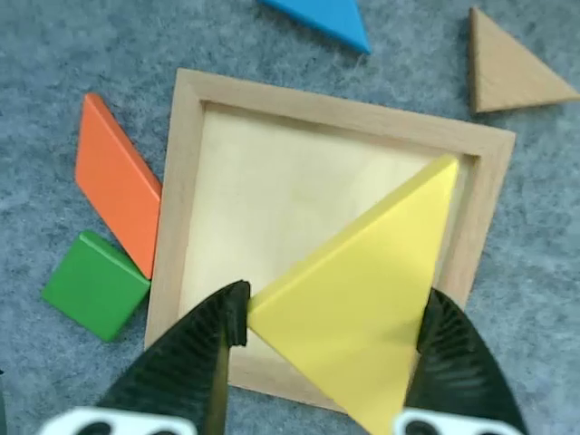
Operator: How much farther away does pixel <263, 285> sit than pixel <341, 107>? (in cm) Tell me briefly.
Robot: Pixel <263, 285> sits 2.3 cm further back.
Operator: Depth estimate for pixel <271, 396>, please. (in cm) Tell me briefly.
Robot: 17.8 cm or so.
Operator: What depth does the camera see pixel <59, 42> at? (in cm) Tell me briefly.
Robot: About 16.0 cm.
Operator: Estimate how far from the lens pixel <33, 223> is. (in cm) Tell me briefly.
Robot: 17.5 cm, roughly.
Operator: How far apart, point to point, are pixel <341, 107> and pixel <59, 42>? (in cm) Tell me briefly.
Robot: Around 11.3 cm.
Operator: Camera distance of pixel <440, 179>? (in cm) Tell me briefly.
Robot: Around 10.0 cm.
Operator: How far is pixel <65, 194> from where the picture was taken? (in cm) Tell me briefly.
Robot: Roughly 17.1 cm.
